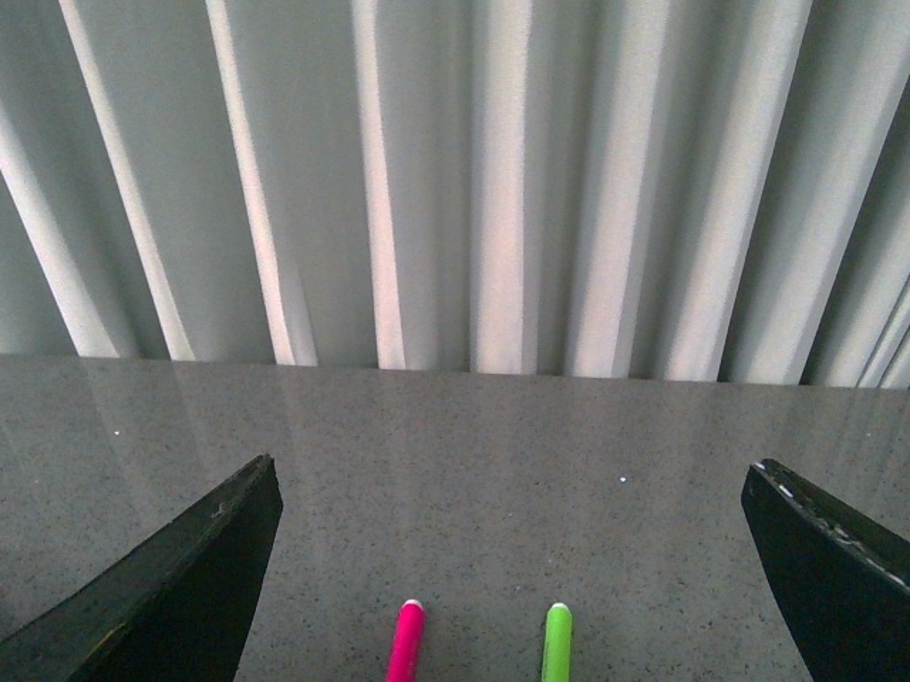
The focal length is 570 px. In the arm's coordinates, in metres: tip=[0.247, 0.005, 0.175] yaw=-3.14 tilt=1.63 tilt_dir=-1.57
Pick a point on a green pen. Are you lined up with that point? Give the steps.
Green pen: at (558, 640)
Going straight down, the gripper lands: below the image
Error right in the image ≈ 0.047 m
Error up in the image ≈ 0.151 m
Image right, in the arm's axes = (cos(yaw), sin(yaw)) = (cos(-3.14), sin(-3.14)) = (-1.000, -0.002)
Image up, in the arm's axes = (-sin(yaw), cos(yaw)) = (0.002, -1.000)
Move = error right · image right + error up · image up = 0.047 · (-1.000, -0.002) + 0.151 · (0.002, -1.000) = (-0.047, -0.151) m
Goal = tip + move = (0.247, 0.005) + (-0.047, -0.151) = (0.200, -0.146) m
Length of the move = √((-0.047)² + (-0.151)²) = 0.158 m
Lined up (within 0.02 m)? 0.158 ≥ 0.02, so no
